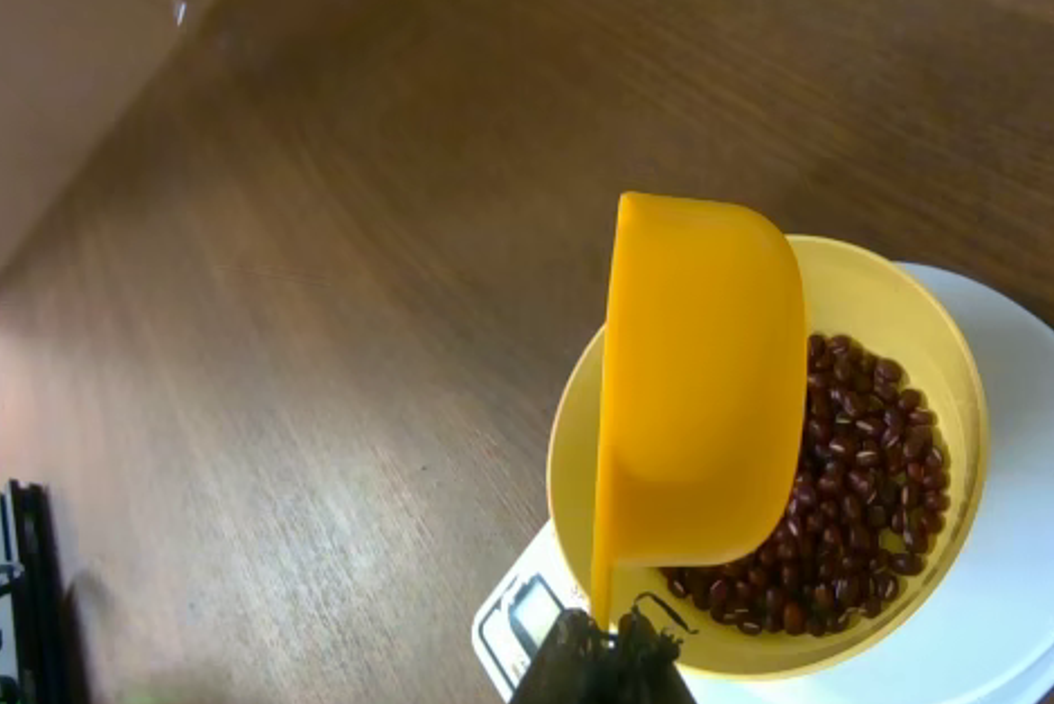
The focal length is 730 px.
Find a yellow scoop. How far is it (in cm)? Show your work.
Position in the image: (704, 347)
Edge pixels: (693, 564), (714, 202)
Span in pixels = √((714 − 693)² + (564 − 202)²) = 363 px
Actual span ≈ 5.5 cm
Depth = focal length × actual span ÷ span in pixels = 730 × 5.5 ÷ 363 = 11.1 cm
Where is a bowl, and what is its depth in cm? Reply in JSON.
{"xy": [870, 304], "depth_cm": 20.5}
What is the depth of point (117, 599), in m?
0.46
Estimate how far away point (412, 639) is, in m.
0.33
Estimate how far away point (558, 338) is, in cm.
34.9
